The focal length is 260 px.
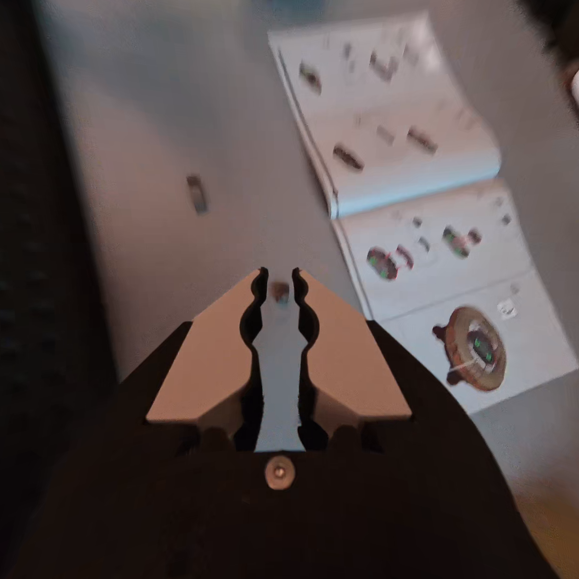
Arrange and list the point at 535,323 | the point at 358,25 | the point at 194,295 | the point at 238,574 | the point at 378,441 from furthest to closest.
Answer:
the point at 358,25, the point at 535,323, the point at 194,295, the point at 378,441, the point at 238,574

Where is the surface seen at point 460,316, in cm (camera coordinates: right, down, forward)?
(15.0, 2.4, 23.1)

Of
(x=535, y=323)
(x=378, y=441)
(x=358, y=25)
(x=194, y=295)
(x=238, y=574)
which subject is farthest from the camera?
(x=358, y=25)

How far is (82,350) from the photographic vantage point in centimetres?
17.0

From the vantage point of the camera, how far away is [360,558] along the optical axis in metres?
0.04

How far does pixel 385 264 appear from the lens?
22.9 cm

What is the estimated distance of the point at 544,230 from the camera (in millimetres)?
258

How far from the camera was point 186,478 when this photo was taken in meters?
0.05

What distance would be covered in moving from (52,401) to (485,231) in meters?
0.37

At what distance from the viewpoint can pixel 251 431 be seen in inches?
7.59

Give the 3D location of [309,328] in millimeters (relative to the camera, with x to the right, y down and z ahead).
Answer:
(8, 16, 102)

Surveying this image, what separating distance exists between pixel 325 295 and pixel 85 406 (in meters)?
0.17

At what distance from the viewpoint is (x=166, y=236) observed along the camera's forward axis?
0.21 metres

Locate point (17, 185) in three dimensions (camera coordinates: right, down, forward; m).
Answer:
(-0.192, -0.073, 0.179)

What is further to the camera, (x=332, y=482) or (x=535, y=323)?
(x=535, y=323)

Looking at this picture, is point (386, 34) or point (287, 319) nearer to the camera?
point (287, 319)

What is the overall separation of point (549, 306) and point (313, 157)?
0.843 ft

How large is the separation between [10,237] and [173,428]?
0.685 feet

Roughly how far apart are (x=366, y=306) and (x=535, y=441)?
183 millimetres

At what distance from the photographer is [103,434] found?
0.06m

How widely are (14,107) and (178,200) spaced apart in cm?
12.8

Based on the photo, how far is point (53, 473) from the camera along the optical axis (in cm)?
15.4

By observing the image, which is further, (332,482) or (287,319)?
(287,319)
